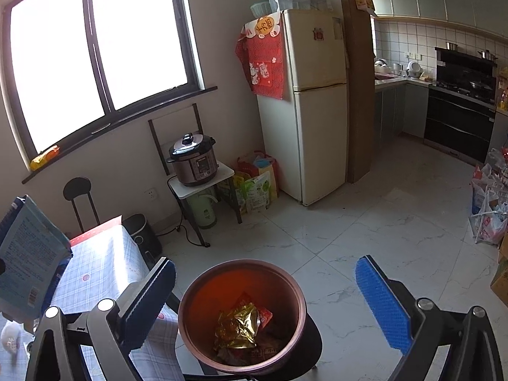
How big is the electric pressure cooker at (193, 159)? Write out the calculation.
Actual size ≈ 28.4 cm
Endpoints: (173, 172), (213, 147)
Size in the image = √((213 − 173)² + (172 − 147)²) = 47 px
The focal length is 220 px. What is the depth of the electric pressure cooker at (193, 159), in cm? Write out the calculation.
Distance from the camera = focal length × actual size ÷ size in the image = 220 × 28.4 ÷ 47 = 132.9 cm
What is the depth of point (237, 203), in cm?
155.4
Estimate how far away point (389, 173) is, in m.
1.895
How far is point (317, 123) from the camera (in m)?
1.354
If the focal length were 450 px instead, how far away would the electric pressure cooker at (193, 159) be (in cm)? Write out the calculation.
Distance from the camera = focal length × actual size ÷ size in the image = 450 × 28.4 ÷ 47 = 271.9 cm
